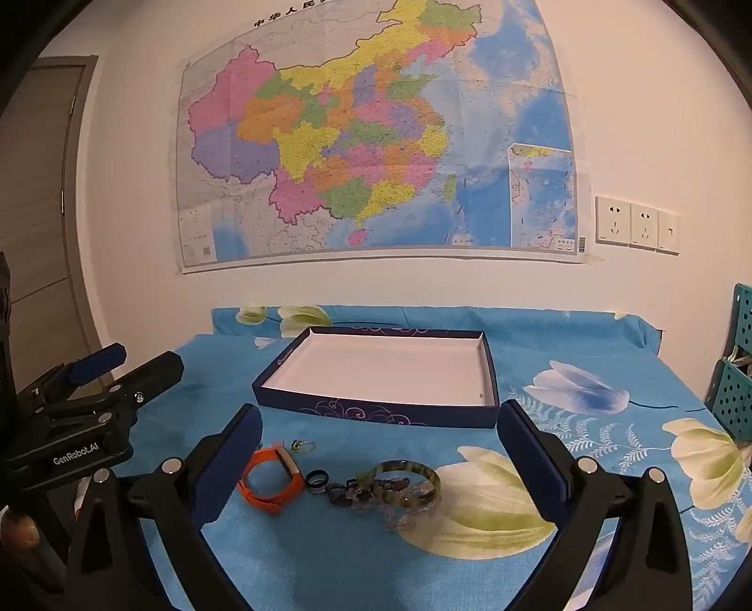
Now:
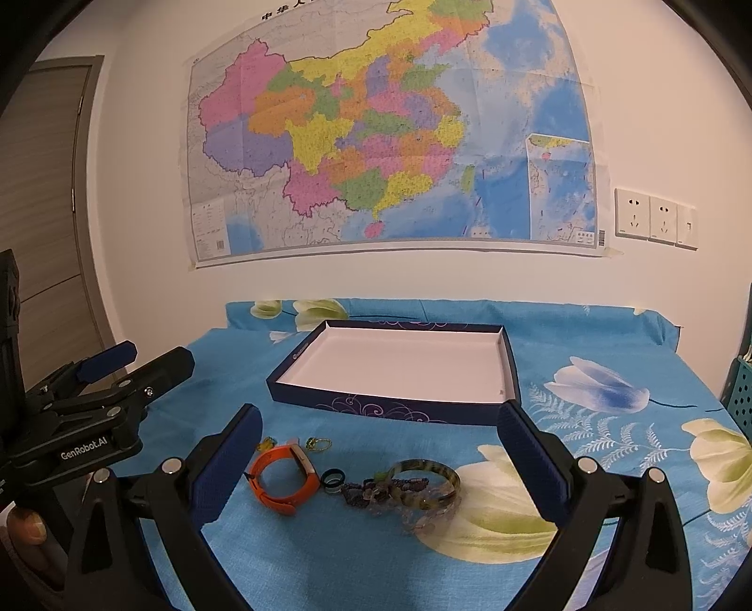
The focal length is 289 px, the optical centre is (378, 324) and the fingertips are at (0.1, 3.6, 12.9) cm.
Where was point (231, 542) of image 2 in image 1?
[219, 541]
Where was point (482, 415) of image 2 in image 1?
[462, 418]
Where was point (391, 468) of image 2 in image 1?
[372, 468]
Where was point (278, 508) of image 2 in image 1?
[264, 508]
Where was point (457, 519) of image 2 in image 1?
[438, 516]
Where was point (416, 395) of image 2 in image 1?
[397, 399]
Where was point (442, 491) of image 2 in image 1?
[422, 489]
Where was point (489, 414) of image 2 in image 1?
[468, 417]
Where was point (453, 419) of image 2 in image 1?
[433, 422]
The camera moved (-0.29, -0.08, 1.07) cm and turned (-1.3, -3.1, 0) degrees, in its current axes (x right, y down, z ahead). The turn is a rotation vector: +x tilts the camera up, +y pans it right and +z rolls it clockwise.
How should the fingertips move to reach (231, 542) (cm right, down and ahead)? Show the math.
In image 1: (219, 541)
Lens distortion: too large to triangulate
Depth ≈ 16.1 cm
Right of the camera ≈ -11.9 cm
Down from the camera ≈ 17.6 cm
From the fingertips = (right, down, depth) - fingertips = (-11.9, 17.6, 16.1) - (0.1, 3.6, 12.9) = (-12.0, 14.0, 3.2) cm
Would the fingertips close on that exact spot? no
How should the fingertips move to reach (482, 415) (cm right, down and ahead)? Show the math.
In image 1: (462, 418)
Lens distortion: small
With the camera's turn undone = (462, 418) rotated by (1.3, 3.1, 0) degrees = (479, 412)
Parallax in x = 479 - 482 = -3 px, too small to triangulate
Depth ≈ 27.0 cm
Right of the camera ≈ 10.7 cm
Down from the camera ≈ 9.2 cm
From the fingertips = (right, down, depth) - fingertips = (10.7, 9.2, 27.0) - (0.1, 3.6, 12.9) = (10.6, 5.6, 14.1) cm
Would the fingertips close on that exact spot? no
